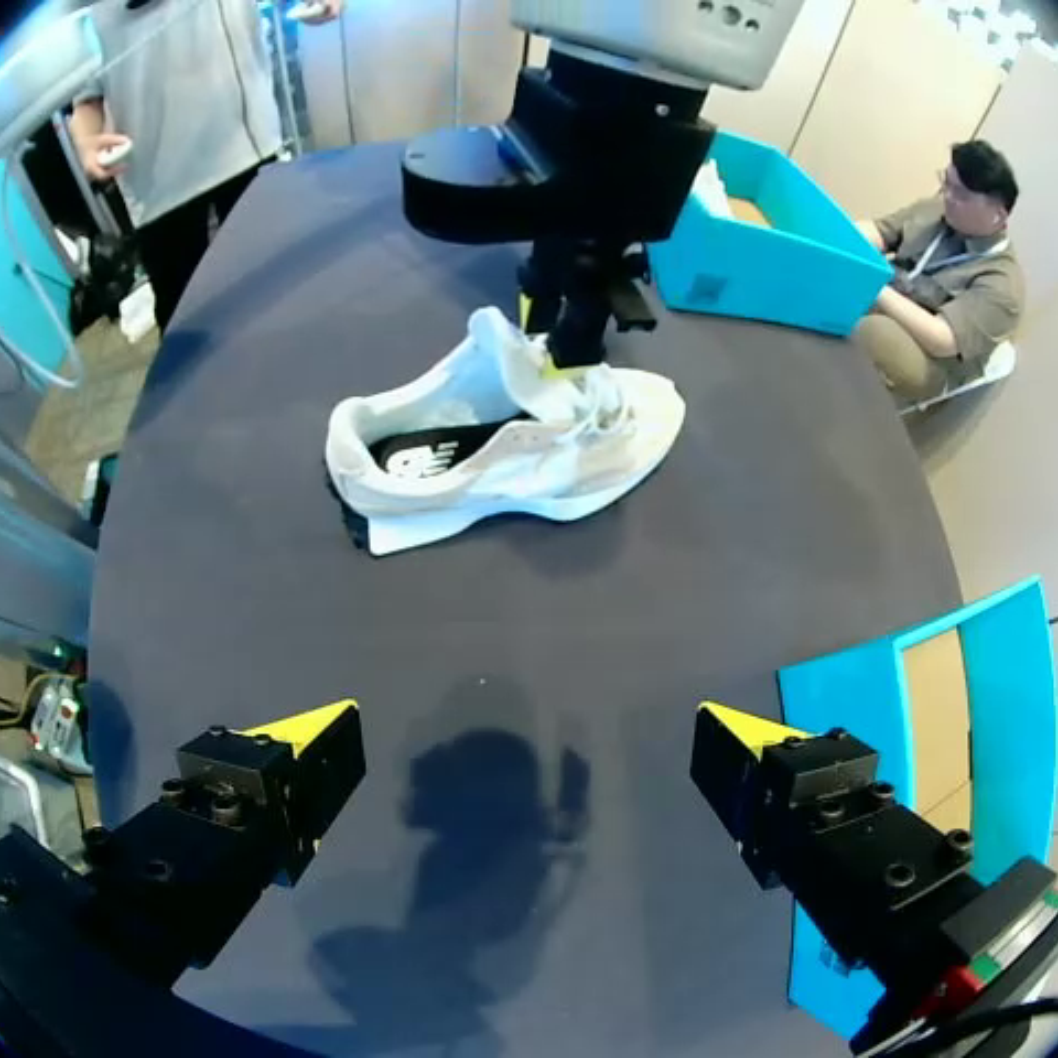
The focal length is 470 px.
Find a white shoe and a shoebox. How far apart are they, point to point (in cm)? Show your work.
White shoe: pixel (589, 430), depth: about 31.3 cm
Shoebox: pixel (779, 258), depth: about 39.2 cm
Offset across the image: about 33.6 cm
Depth offset = 39.2 - 31.3 = 7.9 cm
Distance = sqrt(offset across the image^2 + depth offset^2) = sqrt(33.6^2 + 7.9^2) = 34.5 cm
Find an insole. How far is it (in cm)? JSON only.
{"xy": [422, 452], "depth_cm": 33.9}
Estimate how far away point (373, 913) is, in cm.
25.6
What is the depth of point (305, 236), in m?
0.497
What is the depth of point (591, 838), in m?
0.293
